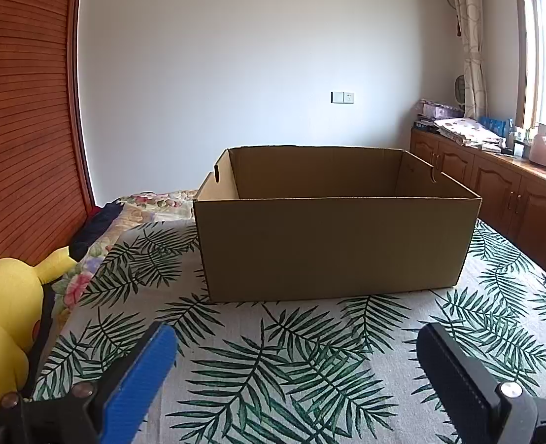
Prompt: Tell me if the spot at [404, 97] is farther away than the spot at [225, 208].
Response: yes

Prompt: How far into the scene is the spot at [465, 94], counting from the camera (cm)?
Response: approx. 160 centimetres

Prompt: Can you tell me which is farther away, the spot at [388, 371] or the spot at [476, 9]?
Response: the spot at [476, 9]

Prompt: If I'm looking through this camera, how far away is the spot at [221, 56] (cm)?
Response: approx. 173 centimetres

